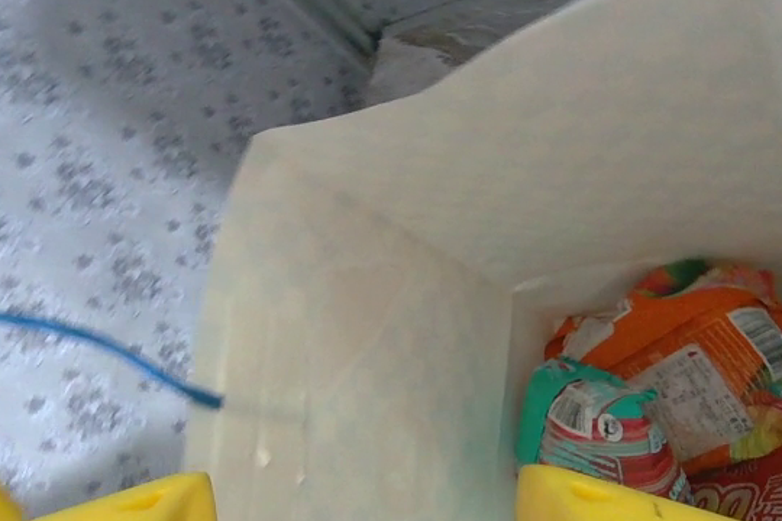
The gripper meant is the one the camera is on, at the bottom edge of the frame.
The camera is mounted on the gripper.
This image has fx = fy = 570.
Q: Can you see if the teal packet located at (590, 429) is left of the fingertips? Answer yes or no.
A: No.
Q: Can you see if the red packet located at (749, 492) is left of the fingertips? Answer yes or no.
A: No.
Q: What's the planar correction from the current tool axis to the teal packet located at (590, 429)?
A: Right by 98 mm / down by 87 mm.
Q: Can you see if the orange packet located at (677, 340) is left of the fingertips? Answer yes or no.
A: No.
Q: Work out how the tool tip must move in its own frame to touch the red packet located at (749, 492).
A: Right by 173 mm / down by 119 mm / forward by 116 mm.
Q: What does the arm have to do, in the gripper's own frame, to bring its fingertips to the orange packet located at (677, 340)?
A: Right by 160 mm / down by 76 mm / forward by 175 mm.
